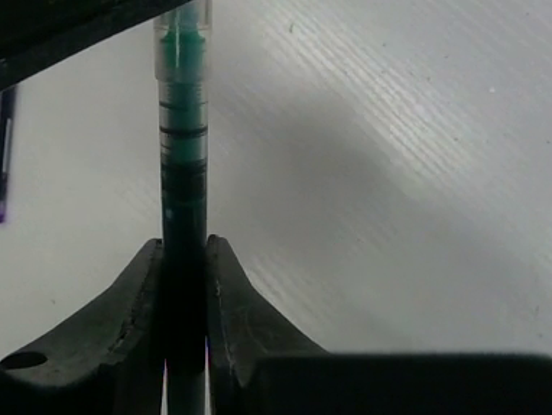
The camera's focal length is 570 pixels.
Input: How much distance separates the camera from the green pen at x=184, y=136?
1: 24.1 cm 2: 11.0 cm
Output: 2: 11.0 cm
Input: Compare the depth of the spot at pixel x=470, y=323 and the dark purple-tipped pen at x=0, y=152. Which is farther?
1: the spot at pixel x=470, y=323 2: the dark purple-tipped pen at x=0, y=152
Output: 2: the dark purple-tipped pen at x=0, y=152
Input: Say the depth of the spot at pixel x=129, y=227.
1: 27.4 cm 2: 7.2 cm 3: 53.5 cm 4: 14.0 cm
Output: 1: 27.4 cm
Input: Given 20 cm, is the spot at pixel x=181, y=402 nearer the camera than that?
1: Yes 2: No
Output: 1: Yes
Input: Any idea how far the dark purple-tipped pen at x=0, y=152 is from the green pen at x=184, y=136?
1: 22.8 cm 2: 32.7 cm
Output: 1: 22.8 cm
